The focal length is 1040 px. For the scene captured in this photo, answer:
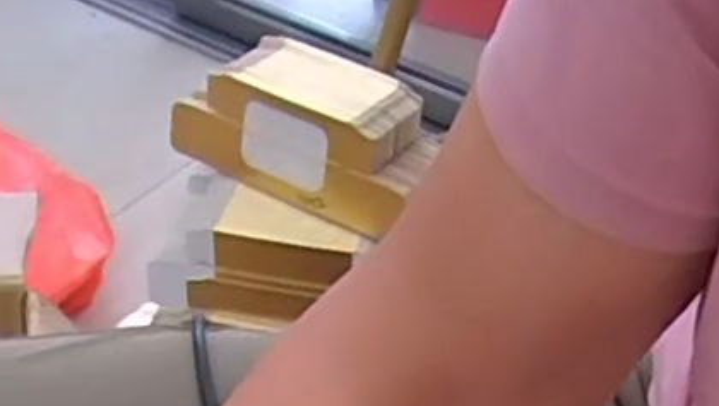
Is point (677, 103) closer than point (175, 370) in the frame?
Yes

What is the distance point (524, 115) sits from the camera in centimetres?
26.2

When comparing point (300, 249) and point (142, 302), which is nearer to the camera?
point (300, 249)

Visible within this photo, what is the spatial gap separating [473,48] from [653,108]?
1.355 meters

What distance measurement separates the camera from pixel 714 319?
0.274 m

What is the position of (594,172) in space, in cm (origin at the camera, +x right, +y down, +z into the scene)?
(5.7, -0.8, 25.7)

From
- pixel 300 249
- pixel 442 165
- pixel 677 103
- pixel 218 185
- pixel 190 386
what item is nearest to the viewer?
pixel 677 103

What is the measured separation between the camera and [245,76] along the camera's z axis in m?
0.743

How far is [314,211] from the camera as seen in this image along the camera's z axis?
741mm

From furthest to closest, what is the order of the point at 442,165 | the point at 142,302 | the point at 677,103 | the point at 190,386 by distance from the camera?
the point at 142,302, the point at 190,386, the point at 442,165, the point at 677,103

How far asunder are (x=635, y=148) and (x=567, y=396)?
93 mm

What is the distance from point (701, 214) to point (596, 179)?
0.093ft

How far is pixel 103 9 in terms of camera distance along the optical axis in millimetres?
1658

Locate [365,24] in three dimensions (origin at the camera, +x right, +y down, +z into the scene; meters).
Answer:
(0.010, -0.297, 1.720)

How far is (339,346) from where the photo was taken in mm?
325

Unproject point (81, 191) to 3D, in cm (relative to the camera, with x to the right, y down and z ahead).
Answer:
(-30.8, -1.3, 113.7)

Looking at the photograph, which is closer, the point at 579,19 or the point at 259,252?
the point at 579,19

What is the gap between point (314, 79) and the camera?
29.35 inches

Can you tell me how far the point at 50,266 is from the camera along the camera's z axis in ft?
3.398

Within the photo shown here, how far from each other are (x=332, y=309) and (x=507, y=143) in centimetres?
10.1

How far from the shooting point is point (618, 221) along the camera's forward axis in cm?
26.5

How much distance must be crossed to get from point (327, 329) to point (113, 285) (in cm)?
75.7

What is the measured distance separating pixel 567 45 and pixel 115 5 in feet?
5.008
